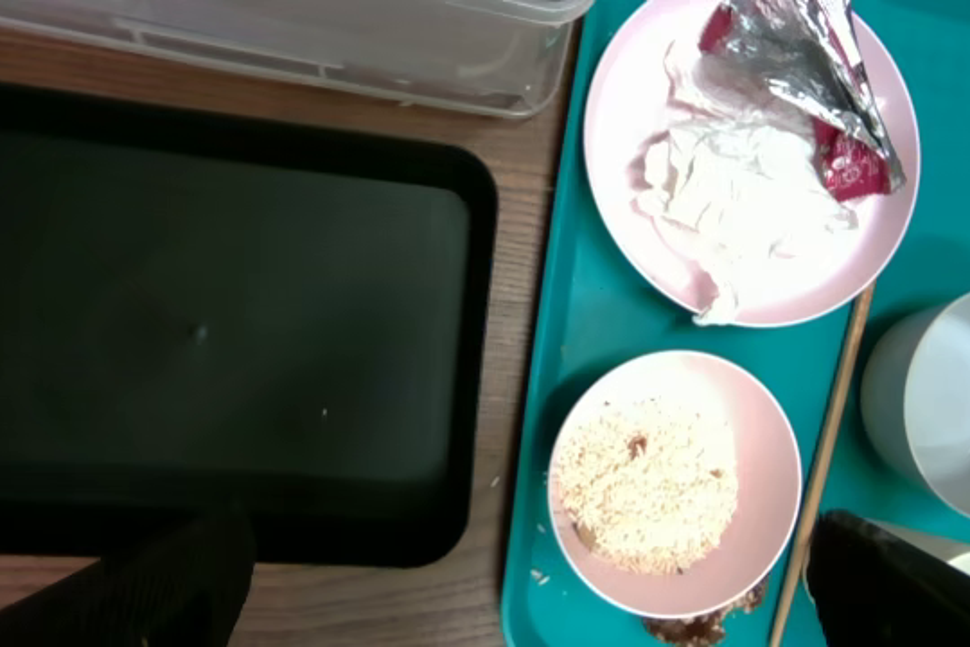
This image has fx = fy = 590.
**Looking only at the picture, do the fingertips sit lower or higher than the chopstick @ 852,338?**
lower

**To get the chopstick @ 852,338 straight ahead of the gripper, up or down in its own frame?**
down

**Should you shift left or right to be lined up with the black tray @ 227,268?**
left

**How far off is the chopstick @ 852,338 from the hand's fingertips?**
approximately 11.4 inches

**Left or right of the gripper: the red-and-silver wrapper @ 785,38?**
right

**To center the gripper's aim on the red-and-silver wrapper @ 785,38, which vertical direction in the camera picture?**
up

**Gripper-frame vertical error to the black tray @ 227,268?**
1.0 inches down

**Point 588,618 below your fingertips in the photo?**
yes

